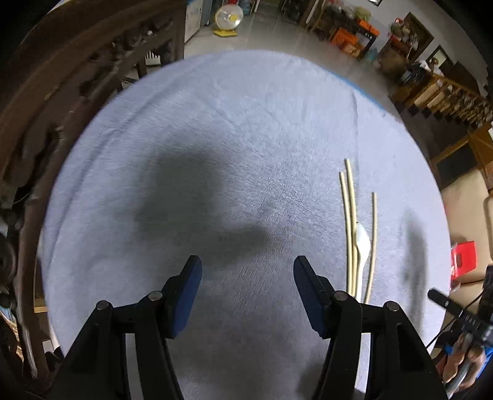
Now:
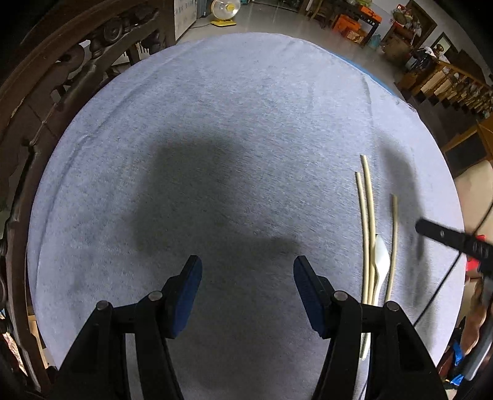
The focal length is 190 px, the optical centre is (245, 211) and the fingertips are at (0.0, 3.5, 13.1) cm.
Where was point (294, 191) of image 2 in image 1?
[289, 183]
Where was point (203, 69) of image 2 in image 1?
[217, 82]
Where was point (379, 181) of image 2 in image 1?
[360, 180]
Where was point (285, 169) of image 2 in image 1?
[282, 166]
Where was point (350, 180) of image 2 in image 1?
[335, 178]
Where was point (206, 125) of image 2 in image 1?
[221, 129]
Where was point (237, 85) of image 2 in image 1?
[245, 97]
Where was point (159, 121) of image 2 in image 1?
[182, 122]
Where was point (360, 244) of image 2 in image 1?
[343, 228]
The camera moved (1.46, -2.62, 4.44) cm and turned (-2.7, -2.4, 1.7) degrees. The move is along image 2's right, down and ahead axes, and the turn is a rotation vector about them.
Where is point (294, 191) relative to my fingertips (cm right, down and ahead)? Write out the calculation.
Same point in image 1: (289, 183)
Lens distortion: small
Corrected for the turn = (289, 183) rotated by (2.7, 2.4, -1.7) degrees = (297, 172)
Disparity in y = 172 − 191 = -19 px
Pixels from centre = 172 − 211 = -39 px
Depth = (focal length × move down − pixels from centre × move ahead) ÷ disparity = (190 × (-2.62) − (-39) × 4.44) ÷ (-19) = (-497.8 − (-173.16)) ÷ (-19) = -324.64 ÷ (-19) = 17.1 cm
Right of the camera = (x − centre x) × depth ÷ focal length = (294 − 245) × 17.1 ÷ 190 = 4.4 cm
Down from the camera = (y − centre y) × depth ÷ focal length = (191 − 211) × 17.1 ÷ 190 = -1.8 cm
From the fingertips = (right, down, depth) − fingertips = (4.4, -1.8, 17.1) − (0.0, 3.5, 13.1) = (4.4, -5.3, 4.0) cm
Between the fingers? no
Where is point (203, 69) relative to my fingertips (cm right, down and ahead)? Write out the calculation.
Same point in image 1: (217, 82)
Lens distortion: too large to triangulate
Estimated depth ≈ 20.2 cm
Right of the camera ≈ -5.8 cm
Down from the camera ≈ -19.5 cm
From the fingertips = (right, down, depth) − fingertips = (-5.8, -19.5, 20.2) − (0.0, 3.5, 13.1) = (-5.8, -23.0, 7.1) cm
Between the fingers? no
